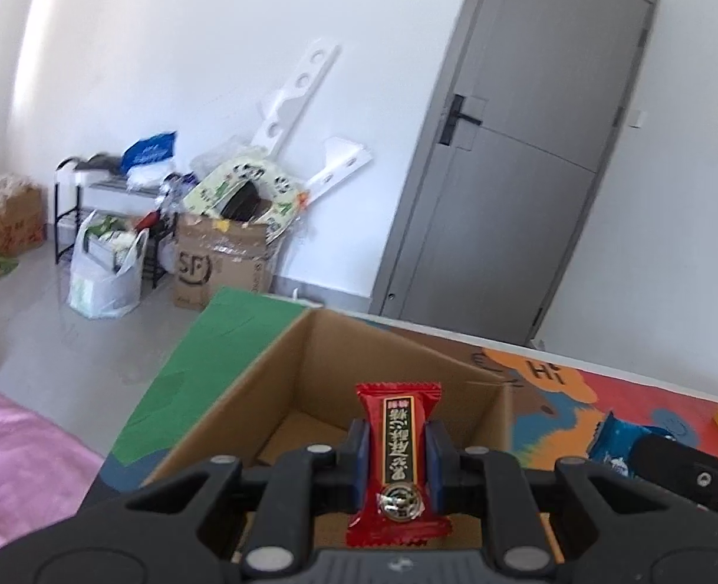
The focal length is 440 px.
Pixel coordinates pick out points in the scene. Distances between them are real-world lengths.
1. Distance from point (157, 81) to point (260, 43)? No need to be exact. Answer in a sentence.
The Euclidean distance from point (260, 43) to point (157, 81) measures 0.5 m.
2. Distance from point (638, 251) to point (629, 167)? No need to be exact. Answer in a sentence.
The Euclidean distance from point (629, 167) to point (638, 251) measures 0.4 m.
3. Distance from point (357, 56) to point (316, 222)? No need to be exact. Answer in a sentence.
The Euclidean distance from point (316, 222) to point (357, 56) measures 0.7 m.
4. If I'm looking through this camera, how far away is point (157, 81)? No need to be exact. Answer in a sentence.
Point (157, 81) sits 1.7 m from the camera.
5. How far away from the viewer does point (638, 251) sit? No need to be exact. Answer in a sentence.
Along the camera's viewing axis, point (638, 251) is 1.4 m out.
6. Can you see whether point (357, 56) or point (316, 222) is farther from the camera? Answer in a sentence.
In this photo, of point (357, 56) and point (316, 222), the more distant one is point (316, 222).
